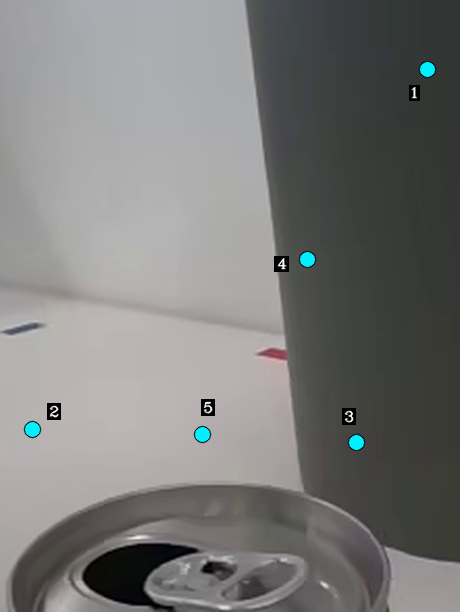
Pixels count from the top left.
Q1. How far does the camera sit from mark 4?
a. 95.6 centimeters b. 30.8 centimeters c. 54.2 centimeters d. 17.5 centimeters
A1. b

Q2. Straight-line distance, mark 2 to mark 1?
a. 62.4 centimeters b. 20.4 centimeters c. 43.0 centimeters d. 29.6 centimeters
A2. d

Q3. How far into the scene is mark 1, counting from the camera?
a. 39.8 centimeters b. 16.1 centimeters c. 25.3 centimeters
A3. c

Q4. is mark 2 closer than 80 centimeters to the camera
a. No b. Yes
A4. b

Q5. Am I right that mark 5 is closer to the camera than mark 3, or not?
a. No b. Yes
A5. a

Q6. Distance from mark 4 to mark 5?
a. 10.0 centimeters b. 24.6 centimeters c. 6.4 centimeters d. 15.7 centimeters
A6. d

